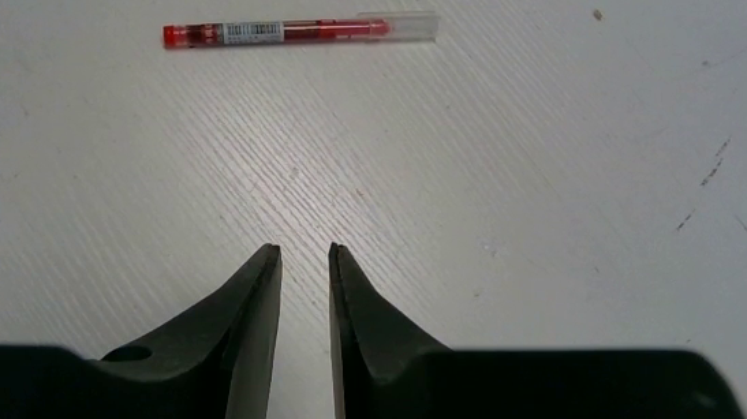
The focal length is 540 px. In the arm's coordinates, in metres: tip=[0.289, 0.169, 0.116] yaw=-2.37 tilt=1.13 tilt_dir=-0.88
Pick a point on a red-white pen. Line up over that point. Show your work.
Red-white pen: pixel (403, 26)
Going straight down, the gripper lands at: (274, 285)
Offset right in the image ≈ 0.063 m
Offset up in the image ≈ 0.138 m
Image right, in the arm's axes = (cos(yaw), sin(yaw)) = (cos(-2.37), sin(-2.37)) = (-0.717, -0.697)
Image up, in the arm's axes = (-sin(yaw), cos(yaw)) = (0.697, -0.717)
Move = offset right × image right + offset up × image up = 0.063 × (-0.717, -0.697) + 0.138 × (0.697, -0.717) = (0.051, -0.143) m
Goal = tip + move = (0.289, 0.169) + (0.051, -0.143) = (0.340, 0.026) m
Distance to move = √(0.051² + (-0.143)²) = 0.152 m
Already lined up (within 0.02 m)? 0.152 ≥ 0.02, so no
